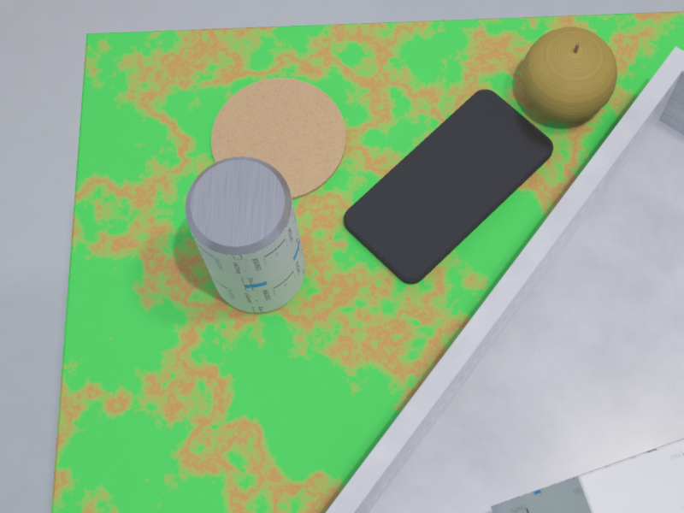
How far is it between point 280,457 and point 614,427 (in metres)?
0.22

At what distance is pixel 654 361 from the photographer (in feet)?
2.51

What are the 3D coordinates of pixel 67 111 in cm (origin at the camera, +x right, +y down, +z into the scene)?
(-46.9, -24.7, 192.5)

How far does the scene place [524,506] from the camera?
0.59 m

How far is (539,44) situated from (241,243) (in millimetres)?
273

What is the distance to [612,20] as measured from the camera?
864 mm

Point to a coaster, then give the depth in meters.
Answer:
(283, 132), 0.837 meters

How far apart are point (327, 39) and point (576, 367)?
1.027ft

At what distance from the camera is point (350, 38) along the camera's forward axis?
868 mm

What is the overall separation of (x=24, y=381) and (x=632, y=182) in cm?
120.6

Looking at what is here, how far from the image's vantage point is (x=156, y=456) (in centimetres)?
76.0

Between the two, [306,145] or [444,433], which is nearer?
[444,433]

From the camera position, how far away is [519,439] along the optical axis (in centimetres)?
75.0

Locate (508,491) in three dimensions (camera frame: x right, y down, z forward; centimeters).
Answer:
(10.9, 15.4, 73.9)

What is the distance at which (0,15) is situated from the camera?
2.00 m

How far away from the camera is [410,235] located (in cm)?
79.9

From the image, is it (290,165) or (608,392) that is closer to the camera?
(608,392)
